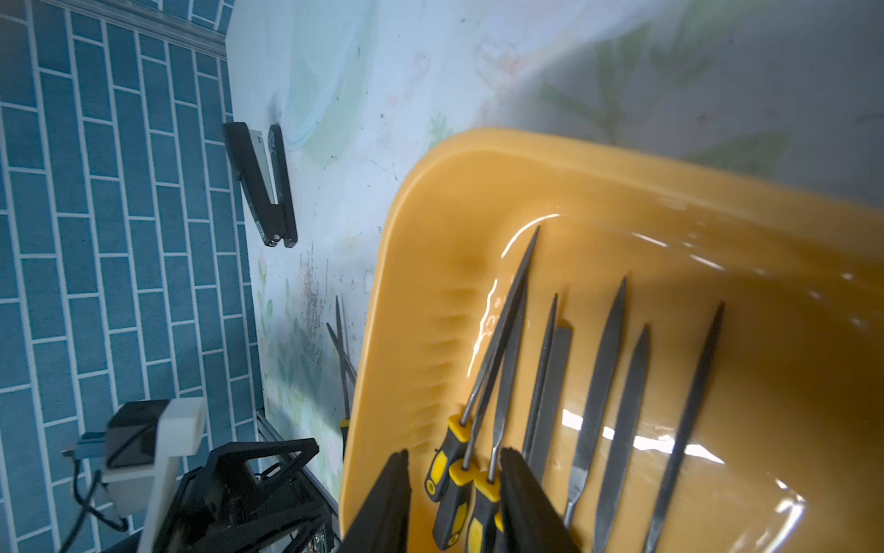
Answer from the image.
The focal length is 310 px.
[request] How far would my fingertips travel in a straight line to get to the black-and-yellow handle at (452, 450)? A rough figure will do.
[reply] around 10cm
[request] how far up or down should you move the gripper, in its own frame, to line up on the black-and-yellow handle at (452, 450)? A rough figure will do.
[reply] down by 7cm
